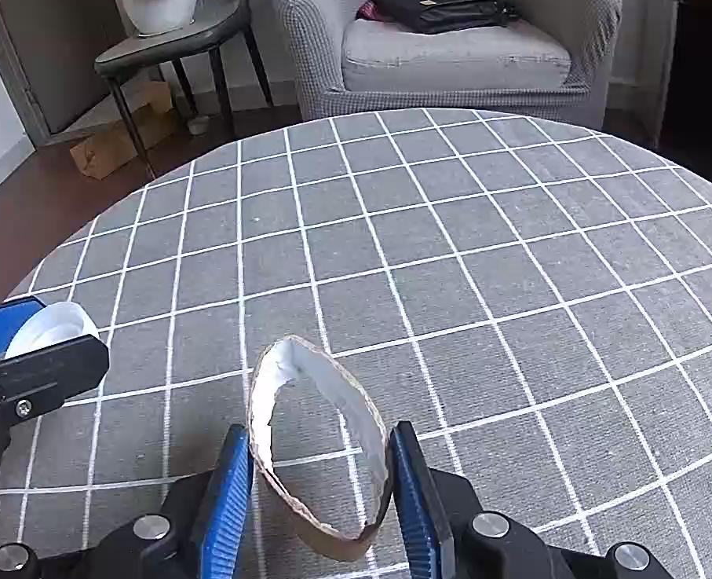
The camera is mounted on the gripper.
1. Give the 3D distance separating point (x=350, y=349) and point (x=648, y=1). In inches, please. Spell it out.
sixty inches
2. Any idea how far point (x=41, y=49) is from point (x=7, y=126)? In inches, please. Spell it out.
seventeen inches
3. Quick one: depth of point (x=207, y=520)? In inches, please. Spell it out.
three inches
4. Need depth of point (x=420, y=138) from the camera. In inches, please. Spell it out.
eleven inches
5. Depth reading at point (x=472, y=219)? In inches, please. Spell it out.
nine inches
6. Camera distance of point (x=7, y=126)? In inches, please. Spell it out.
sixty-eight inches
7. Which is the far one, point (x=648, y=1) or point (x=41, y=49)?
point (x=41, y=49)
8. What's the distance from my viewpoint to point (x=350, y=349)? In inches, please. Spell it out.
seven inches
